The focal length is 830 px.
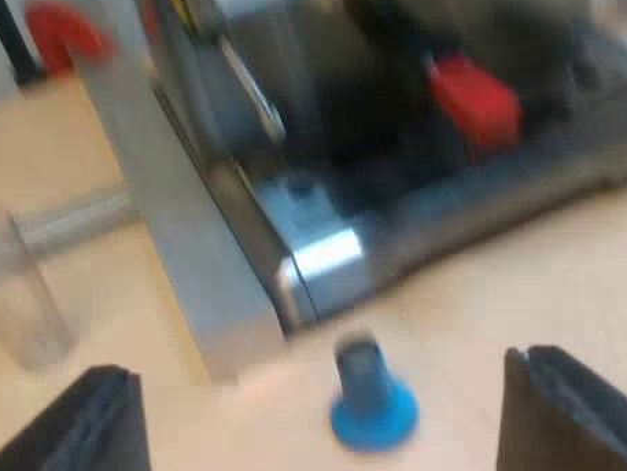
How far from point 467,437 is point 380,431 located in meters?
0.048

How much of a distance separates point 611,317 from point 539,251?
0.068 metres

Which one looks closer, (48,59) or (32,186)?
(32,186)

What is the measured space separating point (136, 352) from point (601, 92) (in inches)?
14.21

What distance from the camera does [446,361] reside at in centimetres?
50.4

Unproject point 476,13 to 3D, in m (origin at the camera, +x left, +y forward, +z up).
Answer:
(-0.117, 0.601, 0.160)

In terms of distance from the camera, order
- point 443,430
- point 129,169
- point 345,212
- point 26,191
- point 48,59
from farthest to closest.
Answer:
point 48,59
point 26,191
point 129,169
point 345,212
point 443,430

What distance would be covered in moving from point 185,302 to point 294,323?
0.228 ft

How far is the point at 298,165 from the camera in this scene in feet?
1.892

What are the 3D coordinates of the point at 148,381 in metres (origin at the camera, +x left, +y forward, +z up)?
(0.106, 0.534, -0.094)

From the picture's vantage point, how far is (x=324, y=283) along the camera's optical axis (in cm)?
51.6

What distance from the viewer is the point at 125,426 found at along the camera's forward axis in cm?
10.7

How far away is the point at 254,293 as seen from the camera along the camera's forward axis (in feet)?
1.655

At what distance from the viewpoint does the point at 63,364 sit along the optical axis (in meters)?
0.558

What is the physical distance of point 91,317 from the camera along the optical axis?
0.585 m

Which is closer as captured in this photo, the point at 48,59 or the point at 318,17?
the point at 318,17

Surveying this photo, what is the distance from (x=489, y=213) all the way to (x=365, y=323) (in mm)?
107

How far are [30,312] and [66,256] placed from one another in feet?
0.405

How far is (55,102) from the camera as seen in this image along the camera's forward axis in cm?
80.2

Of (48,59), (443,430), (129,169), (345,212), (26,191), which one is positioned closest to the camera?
(443,430)

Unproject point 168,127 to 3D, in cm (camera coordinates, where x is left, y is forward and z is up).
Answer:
(11.4, 65.0, 8.5)

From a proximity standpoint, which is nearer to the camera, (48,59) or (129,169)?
(129,169)

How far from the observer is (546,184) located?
1.786 feet
